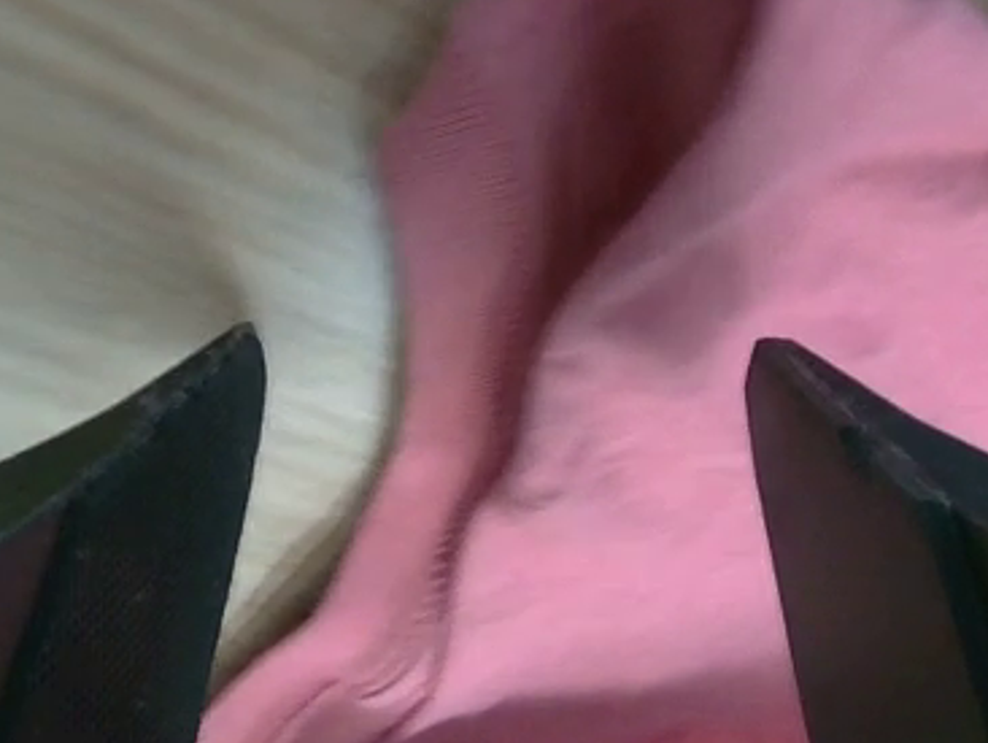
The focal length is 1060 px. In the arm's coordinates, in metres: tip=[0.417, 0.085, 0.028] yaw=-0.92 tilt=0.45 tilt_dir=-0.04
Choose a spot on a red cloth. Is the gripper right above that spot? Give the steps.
Red cloth: at (700, 131)
Where the gripper would land: (494, 311)
Offset right in the image ≈ 0.027 m
Offset up in the image ≈ 0.029 m
Image right, in the arm's axes = (cos(yaw), sin(yaw)) = (cos(-0.92), sin(-0.92)) = (0.606, -0.796)
Image up, in the arm's axes = (-sin(yaw), cos(yaw)) = (0.796, 0.606)
Move = offset right · image right + offset up · image up = 0.027 · (0.606, -0.796) + 0.029 · (0.796, 0.606) = (0.039, -0.004) m
Target = tip + move = (0.417, 0.085) + (0.039, -0.004) = (0.456, 0.081) m
Length of the move = √(0.039² + (-0.004)²) = 0.039 m
Lined up (within 0.02 m)? 0.039 ≥ 0.02, so no
